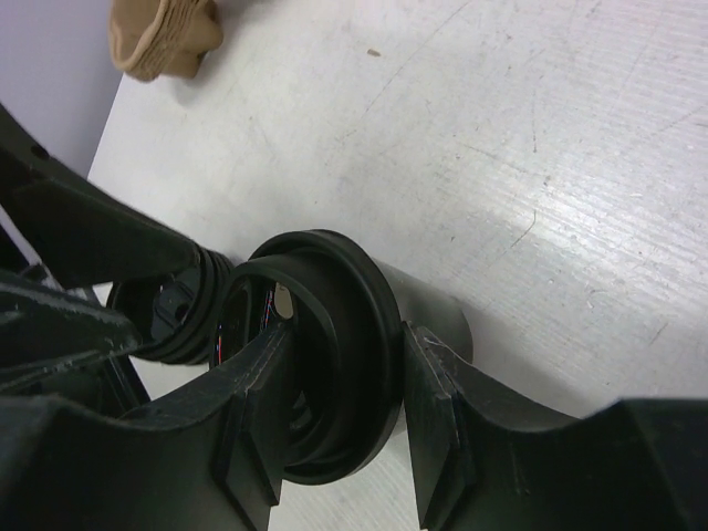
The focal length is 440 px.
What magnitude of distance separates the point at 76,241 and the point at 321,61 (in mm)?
207

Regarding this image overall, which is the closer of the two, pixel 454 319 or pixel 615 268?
pixel 615 268

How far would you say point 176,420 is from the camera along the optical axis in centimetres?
6.8

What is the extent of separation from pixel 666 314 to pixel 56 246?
25.9 centimetres

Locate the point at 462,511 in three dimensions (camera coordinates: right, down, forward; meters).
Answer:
(0.020, 0.046, 0.079)

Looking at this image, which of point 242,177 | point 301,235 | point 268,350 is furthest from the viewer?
point 242,177

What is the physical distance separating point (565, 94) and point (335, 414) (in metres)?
0.179

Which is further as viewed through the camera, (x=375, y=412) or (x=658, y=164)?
(x=658, y=164)

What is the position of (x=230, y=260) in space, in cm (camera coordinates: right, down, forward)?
(-9.6, -0.3, 34.6)

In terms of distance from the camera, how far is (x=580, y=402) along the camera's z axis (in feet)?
0.600

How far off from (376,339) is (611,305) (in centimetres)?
11.2

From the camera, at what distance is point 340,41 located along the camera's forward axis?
0.992ft

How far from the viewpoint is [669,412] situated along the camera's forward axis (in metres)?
0.033

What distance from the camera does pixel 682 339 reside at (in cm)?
16.5

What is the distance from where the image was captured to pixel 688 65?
0.175m

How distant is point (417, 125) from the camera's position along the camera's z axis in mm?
253

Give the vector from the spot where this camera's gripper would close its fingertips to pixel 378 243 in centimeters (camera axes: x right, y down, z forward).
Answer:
(1.9, -3.1, 10.9)

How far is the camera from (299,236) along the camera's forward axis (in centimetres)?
15.4

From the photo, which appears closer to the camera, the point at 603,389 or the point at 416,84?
the point at 603,389

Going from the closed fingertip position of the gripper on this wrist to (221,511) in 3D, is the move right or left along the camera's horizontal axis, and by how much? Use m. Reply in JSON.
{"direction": "left", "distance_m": 0.019}

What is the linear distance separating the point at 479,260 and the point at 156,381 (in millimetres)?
319

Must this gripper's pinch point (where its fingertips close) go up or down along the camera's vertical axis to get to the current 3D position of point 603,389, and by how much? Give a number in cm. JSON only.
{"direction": "down", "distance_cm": 3.3}

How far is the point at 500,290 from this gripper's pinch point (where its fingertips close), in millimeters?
97

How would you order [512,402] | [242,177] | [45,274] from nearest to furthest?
[512,402] → [45,274] → [242,177]

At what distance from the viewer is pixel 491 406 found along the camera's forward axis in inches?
3.07

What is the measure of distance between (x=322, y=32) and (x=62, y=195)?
0.217m

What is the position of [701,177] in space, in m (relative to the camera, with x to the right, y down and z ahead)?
(0.136, -0.034, 0.168)
